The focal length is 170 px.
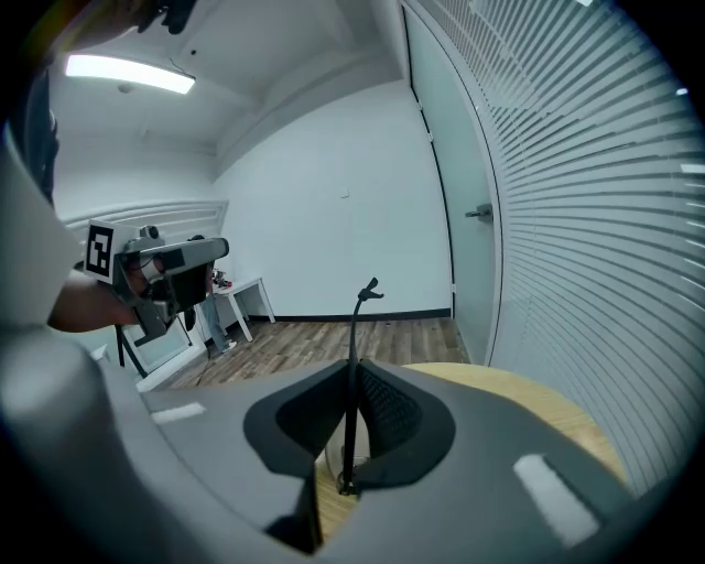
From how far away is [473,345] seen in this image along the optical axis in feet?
3.148

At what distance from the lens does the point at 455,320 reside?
59.14 inches

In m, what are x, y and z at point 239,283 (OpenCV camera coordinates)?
(-1.689, 0.064, 2.167)

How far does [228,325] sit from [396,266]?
2802mm

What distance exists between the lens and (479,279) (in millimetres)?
810

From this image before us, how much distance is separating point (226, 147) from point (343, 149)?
2.115 m

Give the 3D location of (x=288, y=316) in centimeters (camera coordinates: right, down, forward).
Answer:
(-99.3, 55.8, 235.8)

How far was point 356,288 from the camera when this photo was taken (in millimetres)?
1844

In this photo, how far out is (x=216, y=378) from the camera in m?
1.342

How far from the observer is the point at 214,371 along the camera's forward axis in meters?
1.445

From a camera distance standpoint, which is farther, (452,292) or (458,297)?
(452,292)

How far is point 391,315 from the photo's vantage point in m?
1.800

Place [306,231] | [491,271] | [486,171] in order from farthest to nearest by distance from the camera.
[306,231] > [491,271] > [486,171]

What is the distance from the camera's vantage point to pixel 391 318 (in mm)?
1811

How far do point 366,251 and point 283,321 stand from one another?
5.562 ft

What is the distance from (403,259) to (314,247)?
0.985 m

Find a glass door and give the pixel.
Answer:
(473, 255)

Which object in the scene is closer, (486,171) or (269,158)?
(486,171)
